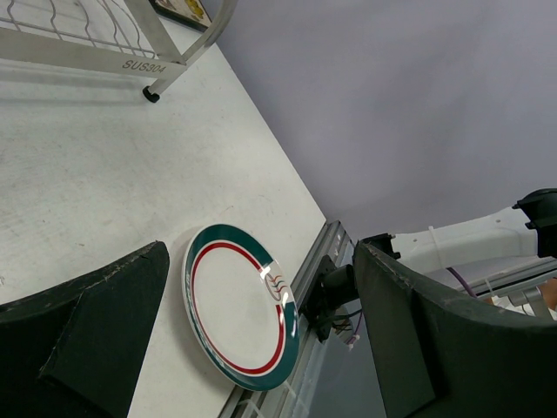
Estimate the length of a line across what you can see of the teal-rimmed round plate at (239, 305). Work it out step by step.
Real size: about 19.3 cm
Edge pixels: (202, 230), (279, 384)
Apparent size = sqrt((279 - 202)^2 + (384 - 230)^2) = 172 px
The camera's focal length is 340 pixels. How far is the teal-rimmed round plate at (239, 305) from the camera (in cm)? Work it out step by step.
Distance from the camera = focal length * real size / apparent size = 340 * 19.3 / 172 = 38.2 cm
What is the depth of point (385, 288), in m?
0.11
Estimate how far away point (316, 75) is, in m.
0.78
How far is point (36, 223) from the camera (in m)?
0.27
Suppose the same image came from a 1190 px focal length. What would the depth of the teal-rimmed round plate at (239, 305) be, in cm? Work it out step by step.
Distance from the camera = focal length * real size / apparent size = 1190 * 19.3 / 172 = 133.5 cm
